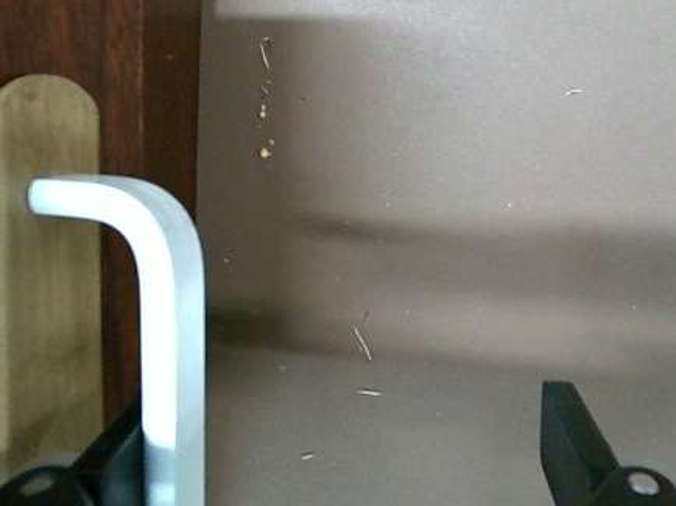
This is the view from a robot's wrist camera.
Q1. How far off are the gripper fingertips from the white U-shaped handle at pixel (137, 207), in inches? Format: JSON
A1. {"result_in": 3.2}

